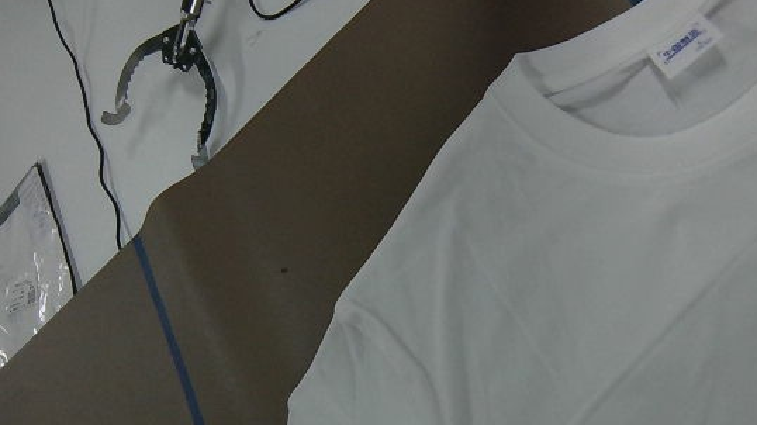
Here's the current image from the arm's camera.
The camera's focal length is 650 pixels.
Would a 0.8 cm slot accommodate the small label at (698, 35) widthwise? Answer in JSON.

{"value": false}

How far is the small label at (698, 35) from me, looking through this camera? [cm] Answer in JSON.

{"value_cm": 32.0}

